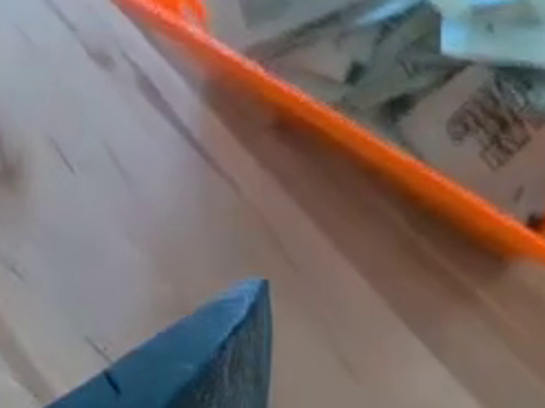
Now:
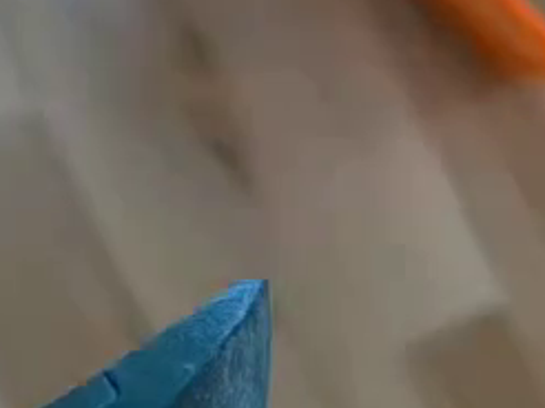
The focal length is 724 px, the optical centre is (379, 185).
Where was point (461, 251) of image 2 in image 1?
out of view
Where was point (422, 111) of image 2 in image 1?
[423, 333]
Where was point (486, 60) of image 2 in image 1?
[470, 265]
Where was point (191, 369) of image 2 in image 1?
on the gripper
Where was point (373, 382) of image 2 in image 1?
out of view
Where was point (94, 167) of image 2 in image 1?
out of view
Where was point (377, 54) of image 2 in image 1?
[366, 290]
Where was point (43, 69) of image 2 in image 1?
out of view
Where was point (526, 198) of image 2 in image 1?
out of view
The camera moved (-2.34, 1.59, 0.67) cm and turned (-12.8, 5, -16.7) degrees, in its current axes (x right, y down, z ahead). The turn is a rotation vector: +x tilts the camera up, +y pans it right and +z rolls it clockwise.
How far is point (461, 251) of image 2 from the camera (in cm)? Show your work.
Same point in image 1: out of view, so can't triangulate
Estimated depth ≈ 20.0 cm
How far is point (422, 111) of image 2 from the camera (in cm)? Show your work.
Same point in image 1: (423, 333)
Lens distortion: small
With the camera's turn undone = (423, 333) rotated by (12.8, -5, 16.7) degrees = (340, 169)
Shift in x = 340 - 422 = -82 px
Pixels from centre = 340 - 379 = -39 px
Depth = (focal length * move right - pixels from centre * move ahead) / shift = (724 * (-2.34) - (-39) * 0.67) / (-82) = (-1694.16 - (-26.13)) / (-82) = -1668.03 / (-82) = 20.3 cm
